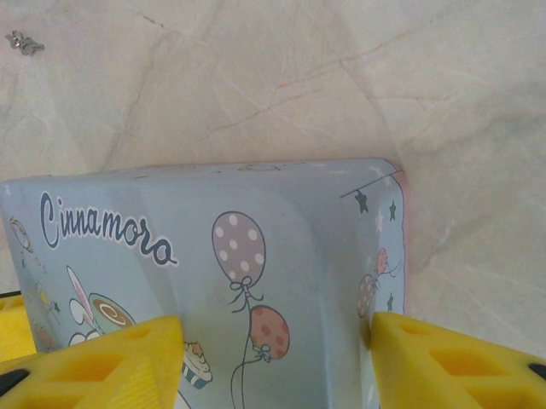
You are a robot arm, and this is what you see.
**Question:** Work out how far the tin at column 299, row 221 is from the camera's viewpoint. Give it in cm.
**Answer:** 6.6 cm.

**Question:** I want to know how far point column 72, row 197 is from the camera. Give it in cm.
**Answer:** 11.1 cm.

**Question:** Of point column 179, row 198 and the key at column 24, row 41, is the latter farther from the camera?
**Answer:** Yep.

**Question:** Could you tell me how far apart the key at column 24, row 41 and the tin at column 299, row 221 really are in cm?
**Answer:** 32.0 cm.

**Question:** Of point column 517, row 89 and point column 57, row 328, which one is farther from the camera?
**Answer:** Point column 57, row 328.

